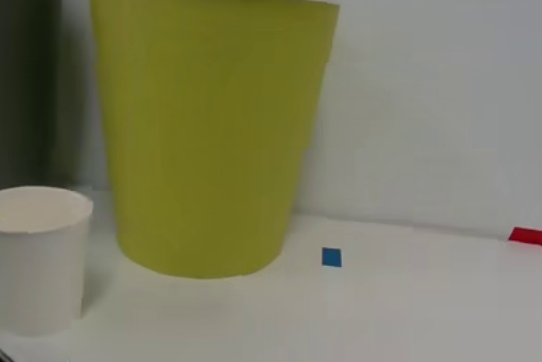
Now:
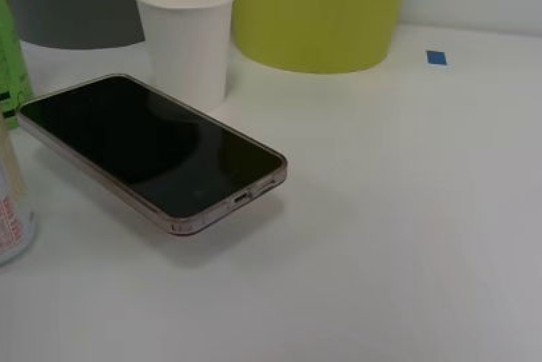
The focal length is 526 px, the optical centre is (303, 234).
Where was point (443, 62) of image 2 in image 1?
[338, 262]
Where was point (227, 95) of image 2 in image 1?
[85, 310]
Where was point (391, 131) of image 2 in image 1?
[269, 359]
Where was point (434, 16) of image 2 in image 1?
[334, 208]
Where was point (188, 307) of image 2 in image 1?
out of view
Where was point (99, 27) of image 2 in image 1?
out of view
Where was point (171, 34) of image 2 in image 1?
[11, 257]
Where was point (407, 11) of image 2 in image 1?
[307, 203]
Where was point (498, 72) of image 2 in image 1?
[394, 275]
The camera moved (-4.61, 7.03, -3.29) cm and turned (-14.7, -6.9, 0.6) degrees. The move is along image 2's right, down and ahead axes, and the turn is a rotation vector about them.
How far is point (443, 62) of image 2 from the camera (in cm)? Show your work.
Same point in image 1: (338, 262)
Lens distortion: small
Corrected for the turn = (338, 262) rotated by (14.7, 6.9, -0.6) degrees = (404, 124)
Parallax in y = 124 - 62 = 62 px
Pixels from centre = 124 - 234 = -110 px
Depth = (focal length * move down - pixels from centre * move ahead) / parallax = (526 * 7.03 - (-110) * (-3.29)) / 62 = (3697.78 - 361.9) / 62 = 3335.88 / 62 = 53.8 cm
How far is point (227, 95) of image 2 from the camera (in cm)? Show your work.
Same point in image 1: (85, 310)
Lens distortion: small
Corrected for the turn = (85, 310) rotated by (14.7, 6.9, -0.6) degrees = (157, 176)
Parallax in y = 176 - 95 = 81 px
Pixels from centre = 176 - 234 = -58 px
Depth = (focal length * move down - pixels from centre * move ahead) / parallax = (526 * 7.03 - (-58) * (-3.29)) / 81 = (3697.78 - 190.82) / 81 = 3506.96 / 81 = 43.3 cm
